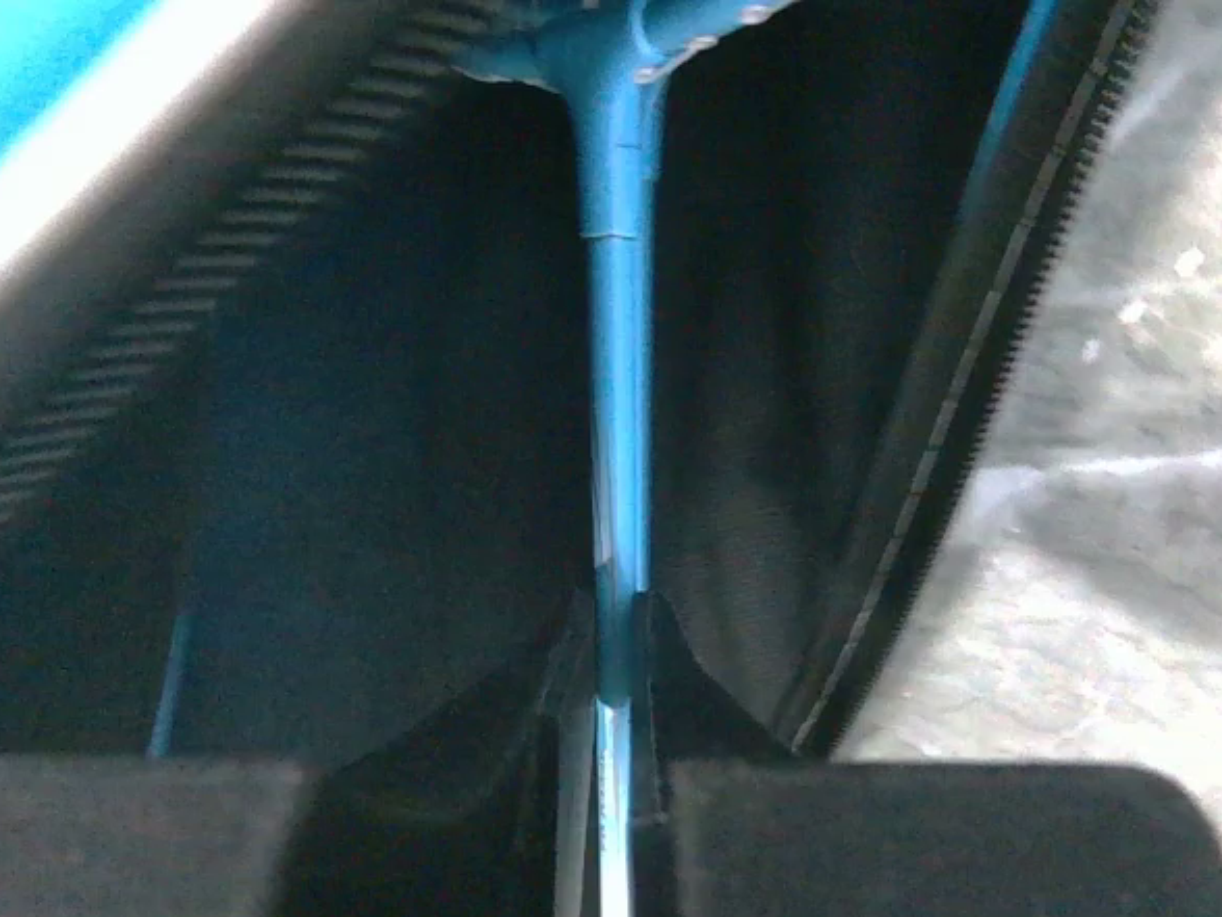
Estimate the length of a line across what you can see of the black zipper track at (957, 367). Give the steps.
Physical size ≈ 1.7 cm
Edges: (917, 351), (1003, 386)
Size in the image = sqrt((1003 - 917)^2 + (386 - 351)^2) = 93 px
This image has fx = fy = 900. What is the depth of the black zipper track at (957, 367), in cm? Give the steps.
Depth = focal length * physical size / size in the image = 900 * 1.7 / 93 = 16.5 cm
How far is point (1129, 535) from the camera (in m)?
0.157
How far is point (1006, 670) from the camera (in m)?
0.178
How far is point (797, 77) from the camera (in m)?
0.166
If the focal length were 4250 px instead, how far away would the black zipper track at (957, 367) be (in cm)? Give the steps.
Depth = focal length * physical size / size in the image = 4250 * 1.7 / 93 = 77.7 cm
